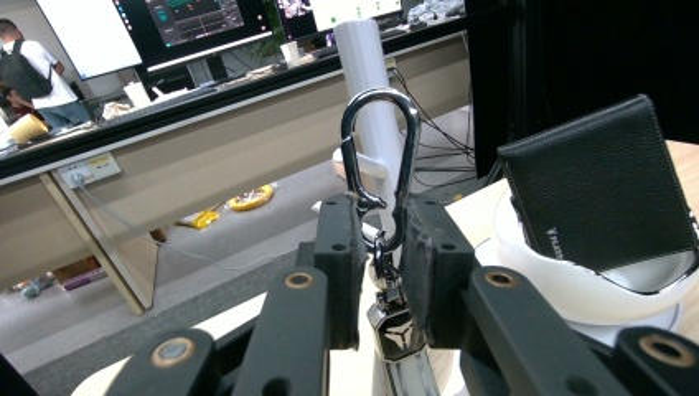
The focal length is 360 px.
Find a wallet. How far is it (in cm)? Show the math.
Location: (600, 203)
Edge pixels: (570, 122), (622, 264)
Apparent span = √((622 − 570)² + (264 − 122)²) = 151 px
True span ≈ 11.1 cm
Distance from the camera = focal length × true span ÷ apparent span = 360 × 11.1 ÷ 151 = 26.5 cm
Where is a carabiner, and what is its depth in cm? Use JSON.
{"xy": [370, 202], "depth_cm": 13.1}
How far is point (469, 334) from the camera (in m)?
0.075
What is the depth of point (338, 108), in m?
1.614
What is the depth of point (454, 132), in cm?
223.6
